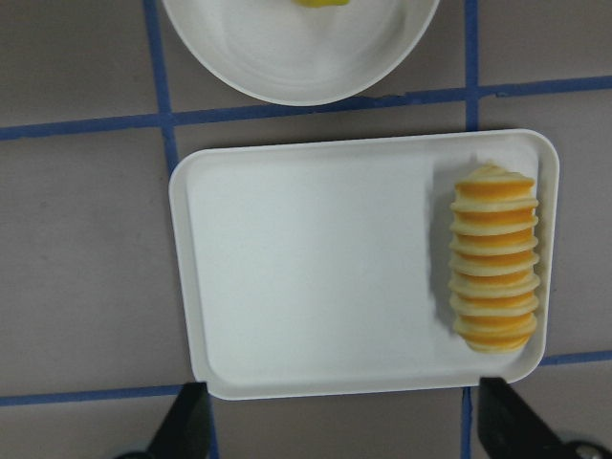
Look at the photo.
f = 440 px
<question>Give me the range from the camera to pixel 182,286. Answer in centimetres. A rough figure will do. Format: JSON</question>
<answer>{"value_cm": 38}</answer>
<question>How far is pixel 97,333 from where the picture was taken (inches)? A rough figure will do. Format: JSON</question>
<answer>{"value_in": 16}</answer>
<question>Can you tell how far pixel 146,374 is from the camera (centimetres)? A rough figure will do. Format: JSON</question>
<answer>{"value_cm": 41}</answer>
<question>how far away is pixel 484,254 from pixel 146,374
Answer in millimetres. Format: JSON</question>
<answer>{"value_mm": 310}</answer>
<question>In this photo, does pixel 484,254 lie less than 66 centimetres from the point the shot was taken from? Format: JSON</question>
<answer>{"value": true}</answer>
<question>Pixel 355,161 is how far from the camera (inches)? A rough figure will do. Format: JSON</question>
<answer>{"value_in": 14}</answer>
